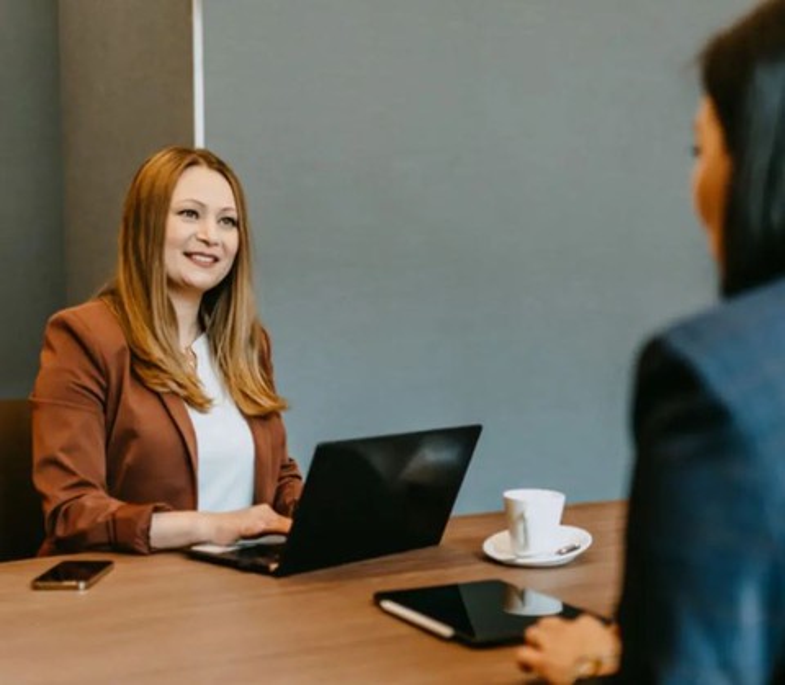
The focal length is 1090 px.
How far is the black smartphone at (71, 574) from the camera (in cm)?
138.5
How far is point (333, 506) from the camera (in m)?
1.476
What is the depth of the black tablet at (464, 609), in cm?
123.9
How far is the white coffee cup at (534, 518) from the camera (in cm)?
152.2
